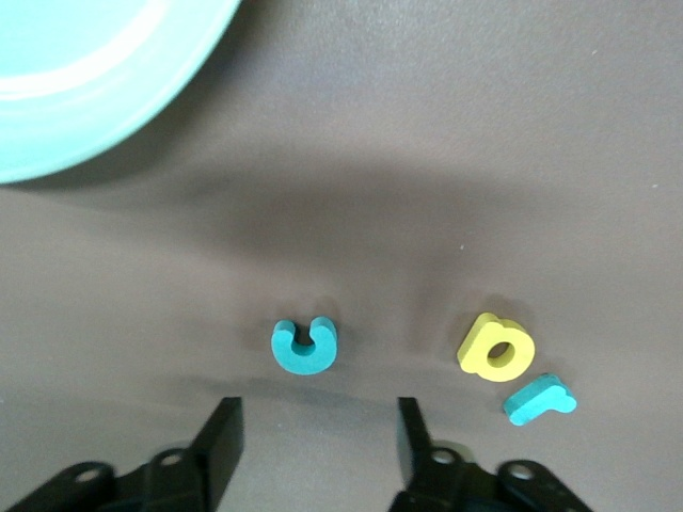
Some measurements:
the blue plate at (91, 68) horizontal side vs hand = left
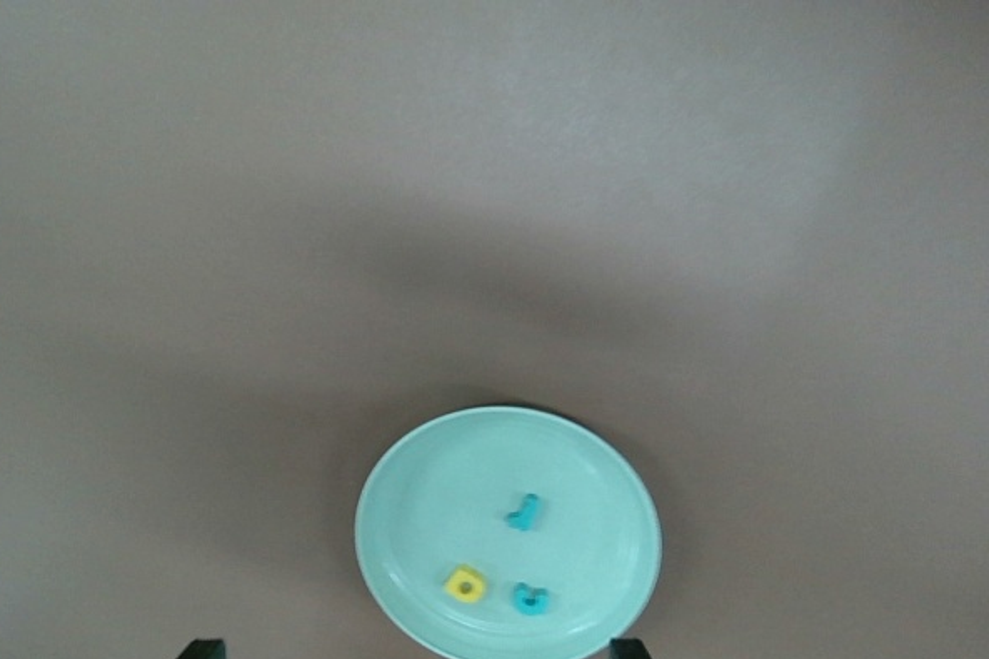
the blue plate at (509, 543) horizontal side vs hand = right
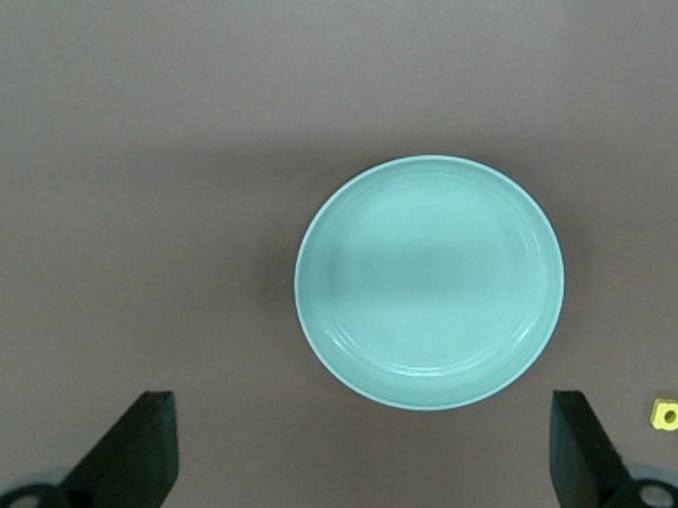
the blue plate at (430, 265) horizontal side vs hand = right
